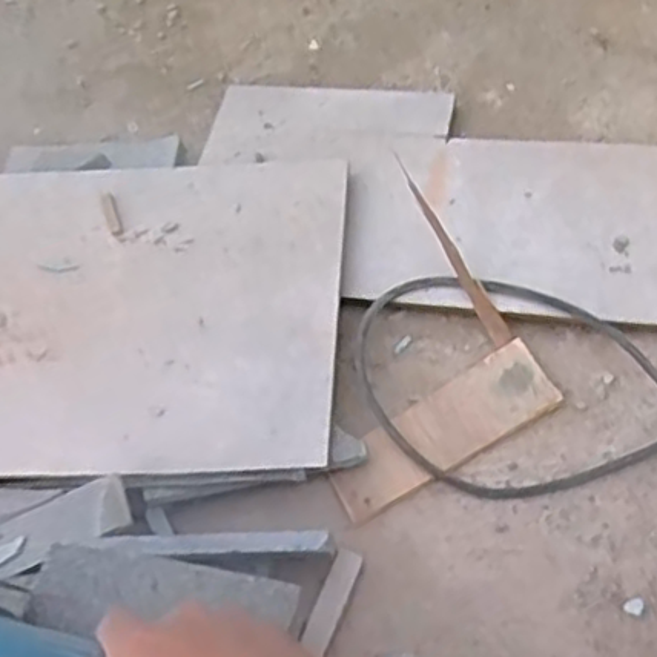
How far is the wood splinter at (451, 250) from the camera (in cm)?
64.5
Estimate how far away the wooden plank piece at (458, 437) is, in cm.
62.0
